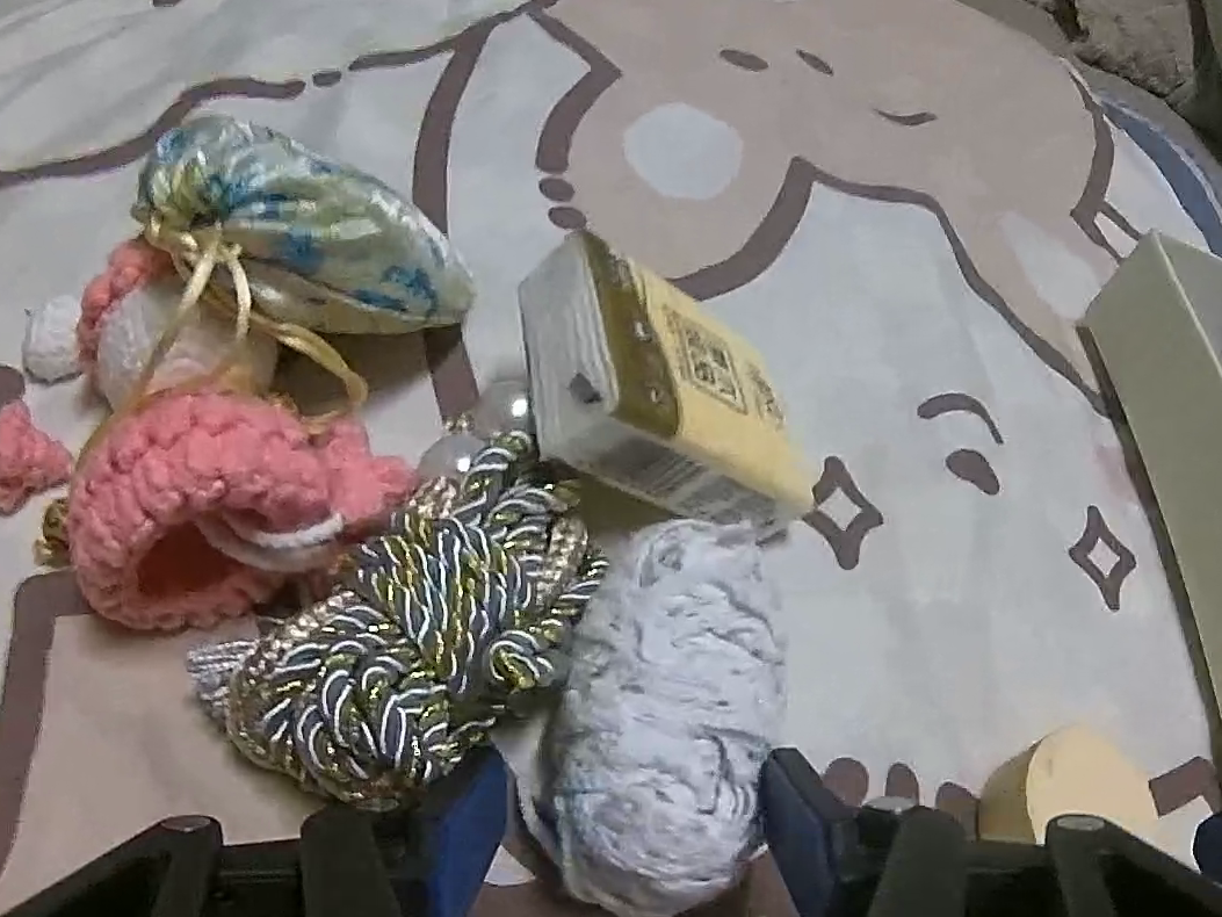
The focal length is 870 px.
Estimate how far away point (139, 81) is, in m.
0.252
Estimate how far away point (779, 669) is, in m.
0.157
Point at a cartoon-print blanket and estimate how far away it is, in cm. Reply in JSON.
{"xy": [898, 193], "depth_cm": 32.3}
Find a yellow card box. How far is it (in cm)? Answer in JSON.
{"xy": [652, 397], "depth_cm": 17.1}
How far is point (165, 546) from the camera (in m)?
0.150
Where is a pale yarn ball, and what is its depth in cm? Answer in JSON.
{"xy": [666, 727], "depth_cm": 14.1}
